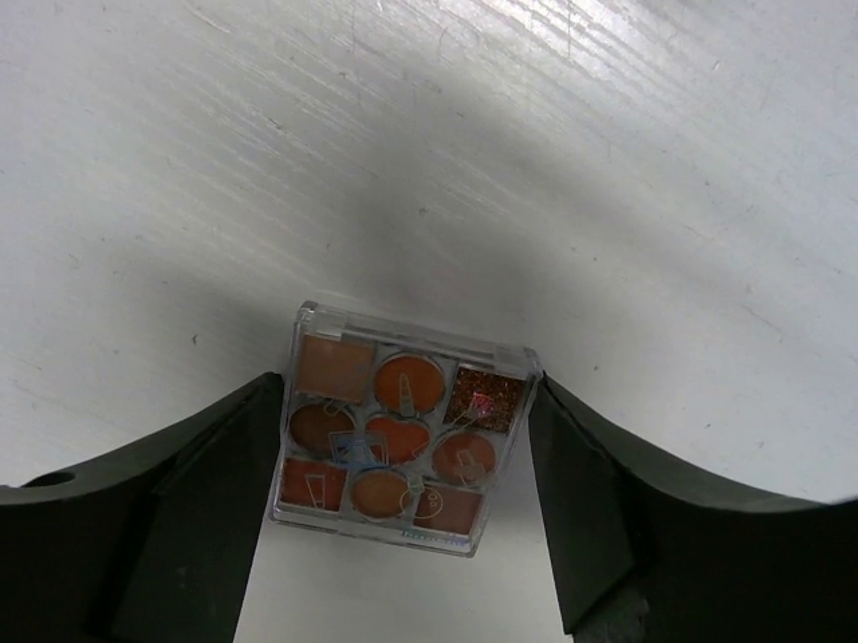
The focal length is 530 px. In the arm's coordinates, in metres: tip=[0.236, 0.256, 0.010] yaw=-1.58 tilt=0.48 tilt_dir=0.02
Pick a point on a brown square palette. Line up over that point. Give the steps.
Brown square palette: pixel (404, 415)
Where the gripper would land: (407, 387)
Offset right in the image ≈ 0.000 m
Offset up in the image ≈ -0.006 m
Image right, in the arm's axes = (cos(yaw), sin(yaw)) = (cos(-1.58), sin(-1.58)) = (-0.009, -1.000)
Image up, in the arm's axes = (-sin(yaw), cos(yaw)) = (1.000, -0.009)
Move = offset right × image right + offset up × image up = 0.000 × (-0.009, -1.000) + (-0.006) × (1.000, -0.009) = (-0.006, 0.000) m
New position = tip + move = (0.236, 0.256) + (-0.006, 0.000) = (0.230, 0.256) m
Distance to move = √((-0.006)² + 0.000²) = 0.006 m
Already lined up (within 0.02 m)? 0.006 < 0.02, so yes
